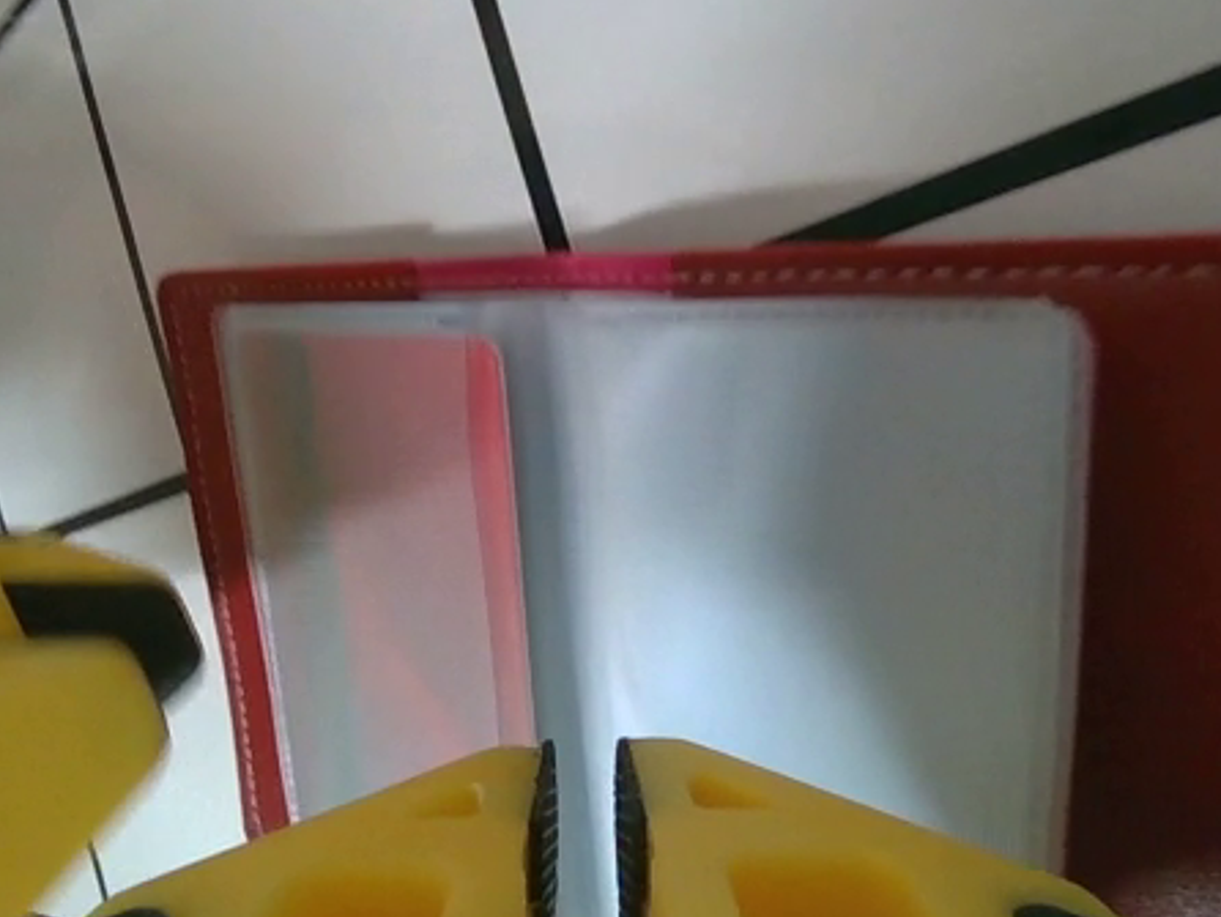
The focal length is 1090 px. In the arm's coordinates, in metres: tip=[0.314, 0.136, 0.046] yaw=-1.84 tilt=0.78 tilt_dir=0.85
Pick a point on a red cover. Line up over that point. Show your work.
Red cover: at (1208, 554)
Going straight down, the gripper lands at: (786, 679)
Offset right in the image ≈ 0.039 m
Offset up in the image ≈ 0.021 m
Image right, in the arm's axes = (cos(yaw), sin(yaw)) = (cos(-1.84), sin(-1.84)) = (-0.266, -0.964)
Image up, in the arm's axes = (-sin(yaw), cos(yaw)) = (0.964, -0.266)
Move = offset right · image right + offset up · image up = 0.039 · (-0.266, -0.964) + 0.021 · (0.964, -0.266) = (0.010, -0.043) m
Target = tip + move = (0.314, 0.136) + (0.010, -0.043) = (0.324, 0.093) m
Length of the move = √(0.010² + (-0.043)²) = 0.044 m
Lined up before the move (within 0.02 m)? 0.044 ≥ 0.02, so no
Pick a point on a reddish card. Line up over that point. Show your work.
Reddish card: at (387, 554)
Going straight down, the gripper lands at: (786, 679)
Offset right in the image ≈ -0.062 m
Offset up in the image ≈ 0.004 m
Image right, in the arm's axes = (cos(yaw), sin(yaw)) = (cos(-1.84), sin(-1.84)) = (-0.266, -0.964)
Image up, in the arm's axes = (-sin(yaw), cos(yaw)) = (0.964, -0.266)
Move = offset right · image right + offset up · image up = -0.062 · (-0.266, -0.964) + 0.004 · (0.964, -0.266) = (0.020, 0.059) m
Target = tip + move = (0.314, 0.136) + (0.020, 0.059) = (0.334, 0.195) m
Length of the move = √(0.020² + 0.059²) = 0.062 m
Lined up before the move (within 0.02 m)? 0.062 ≥ 0.02, so no
